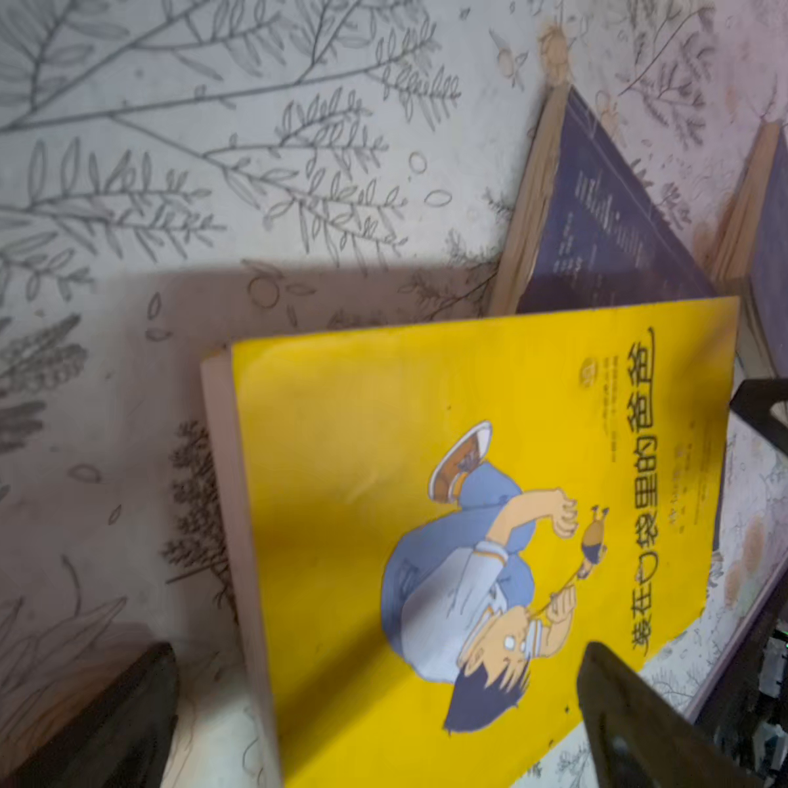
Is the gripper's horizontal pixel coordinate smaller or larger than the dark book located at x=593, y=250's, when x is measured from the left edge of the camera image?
smaller

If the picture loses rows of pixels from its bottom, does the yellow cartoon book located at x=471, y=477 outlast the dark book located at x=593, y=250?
no

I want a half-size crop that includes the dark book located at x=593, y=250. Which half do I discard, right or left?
left

